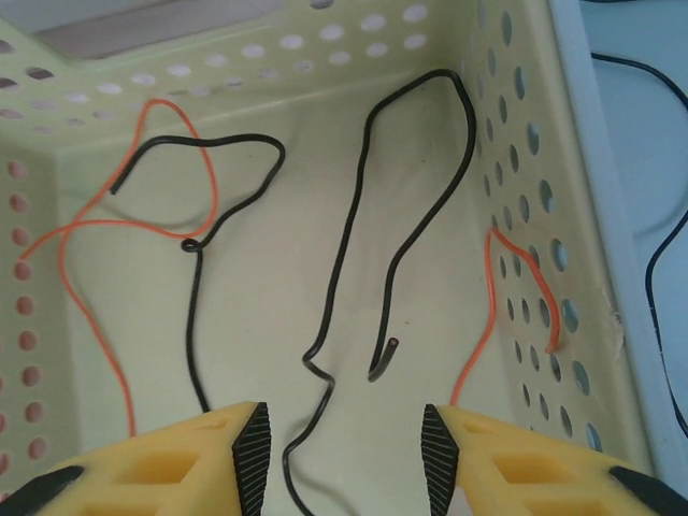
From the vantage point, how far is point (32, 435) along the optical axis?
0.17m

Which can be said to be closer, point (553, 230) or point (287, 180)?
point (553, 230)

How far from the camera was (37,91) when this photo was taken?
0.16 m

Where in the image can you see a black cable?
(649,273)

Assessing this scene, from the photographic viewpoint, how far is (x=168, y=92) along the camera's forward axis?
0.552 feet

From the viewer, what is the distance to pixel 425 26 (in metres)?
0.14

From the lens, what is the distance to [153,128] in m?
0.19

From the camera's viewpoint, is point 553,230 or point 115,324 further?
point 115,324

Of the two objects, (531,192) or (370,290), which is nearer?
(531,192)

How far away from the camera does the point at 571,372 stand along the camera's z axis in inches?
4.14

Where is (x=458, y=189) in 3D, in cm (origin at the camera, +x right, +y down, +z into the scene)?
(4.5, -2.8, 16.9)

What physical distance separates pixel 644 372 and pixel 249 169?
0.16m

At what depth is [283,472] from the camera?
176 mm

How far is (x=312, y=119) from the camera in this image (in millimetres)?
182

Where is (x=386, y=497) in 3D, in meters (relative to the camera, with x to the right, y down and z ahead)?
(0.017, 0.095, 0.169)

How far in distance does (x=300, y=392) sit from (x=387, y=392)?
0.04 metres

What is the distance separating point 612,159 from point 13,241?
0.22m

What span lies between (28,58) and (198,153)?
0.07 metres
